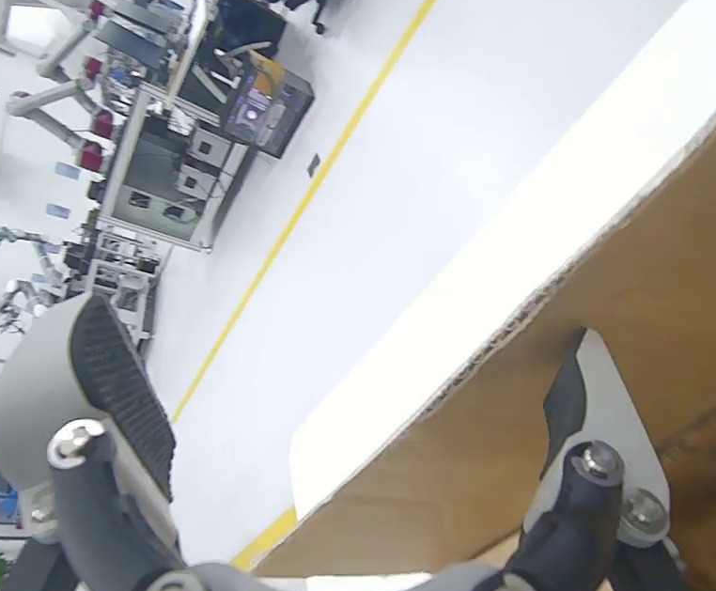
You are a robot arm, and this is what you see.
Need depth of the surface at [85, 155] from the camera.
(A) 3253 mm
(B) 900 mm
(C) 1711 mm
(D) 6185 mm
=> A
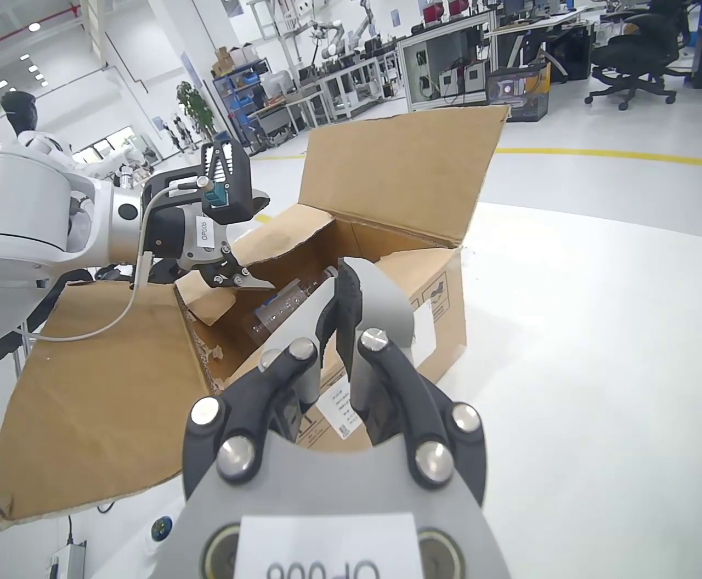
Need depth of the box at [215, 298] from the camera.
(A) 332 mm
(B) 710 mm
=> A
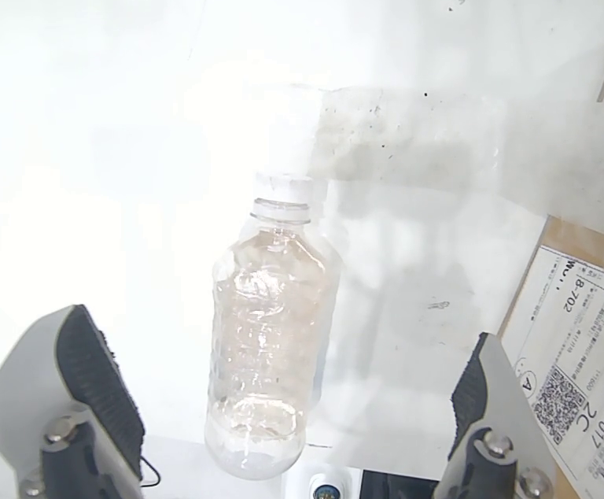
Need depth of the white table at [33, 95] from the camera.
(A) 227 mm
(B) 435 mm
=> A
